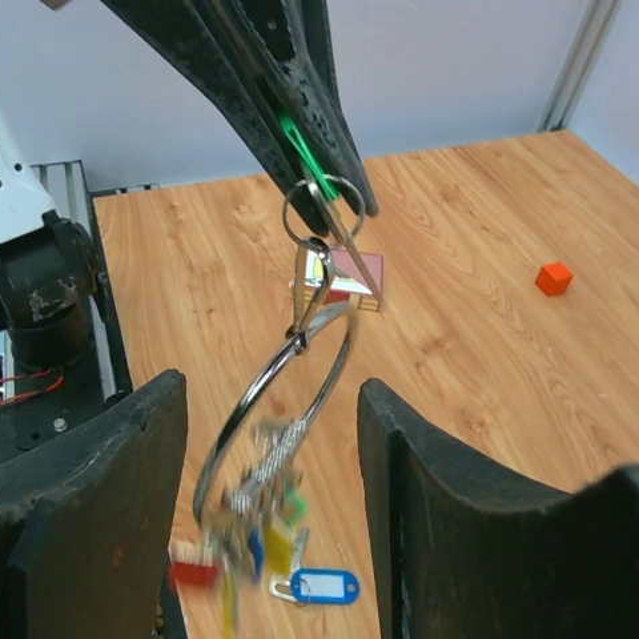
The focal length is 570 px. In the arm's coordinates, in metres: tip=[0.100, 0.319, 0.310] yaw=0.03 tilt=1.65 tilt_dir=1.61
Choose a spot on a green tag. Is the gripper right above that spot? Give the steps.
Green tag: at (289, 127)
Spot straight below the gripper: below the image
Error right in the image ≈ 0.000 m
Error up in the image ≈ 0.016 m
Image right, in the arm's axes = (cos(yaw), sin(yaw)) = (cos(0.03), sin(0.03)) = (1.000, 0.030)
Image up, in the arm's axes = (-sin(yaw), cos(yaw)) = (-0.030, 1.000)
Move = error right × image right + error up × image up = 0.000 × (1.000, 0.030) + 0.016 × (-0.030, 1.000) = (0.000, 0.016) m
Target = tip + move = (0.100, 0.319) + (0.000, 0.016) = (0.100, 0.335) m
Length of the move = √(0.000² + 0.016²) = 0.016 m
Lined up (within 0.02 m)? 0.016 < 0.02, so yes
